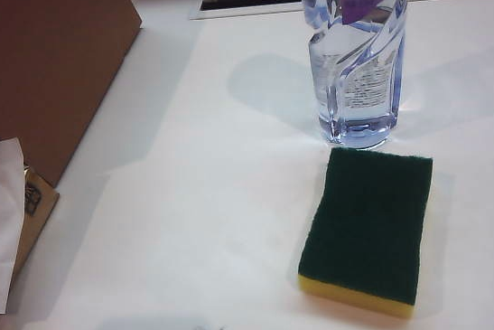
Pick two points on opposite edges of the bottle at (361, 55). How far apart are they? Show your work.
Real span ≈ 5.8 cm
Opposite edges: (310, 55), (402, 55)
Apparent span = 402 − 310 = 92 px
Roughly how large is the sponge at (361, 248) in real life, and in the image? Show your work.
Real span ≈ 10.4 cm
Opposite edges: (354, 304), (374, 152)
Apparent span = √((374 − 354)² + (304 − 152)²) = 153 px
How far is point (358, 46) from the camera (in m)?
0.24
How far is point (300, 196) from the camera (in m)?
0.32
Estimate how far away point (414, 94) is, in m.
0.35
